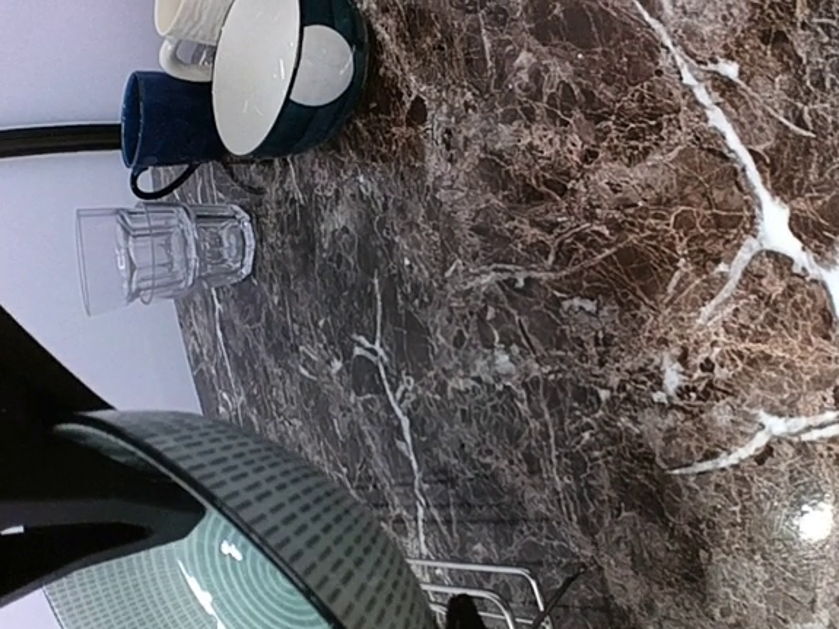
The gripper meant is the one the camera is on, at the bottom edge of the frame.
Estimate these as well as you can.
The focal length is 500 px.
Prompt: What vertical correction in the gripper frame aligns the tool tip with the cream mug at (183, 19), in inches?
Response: 7.2 inches up

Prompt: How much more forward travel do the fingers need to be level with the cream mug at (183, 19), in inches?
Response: 10.4 inches

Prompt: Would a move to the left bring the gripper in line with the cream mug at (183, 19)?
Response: yes

